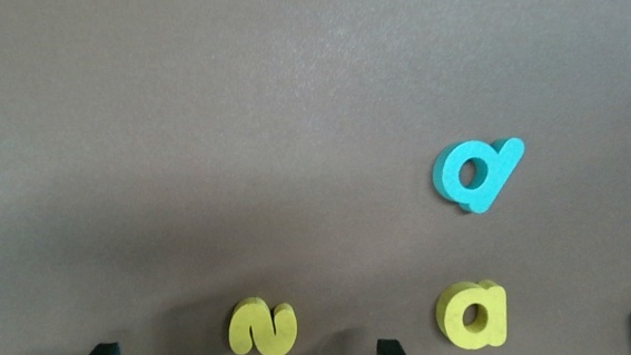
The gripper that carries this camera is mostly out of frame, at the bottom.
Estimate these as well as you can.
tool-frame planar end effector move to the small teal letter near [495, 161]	3.6 inches to the right, 2.8 inches up
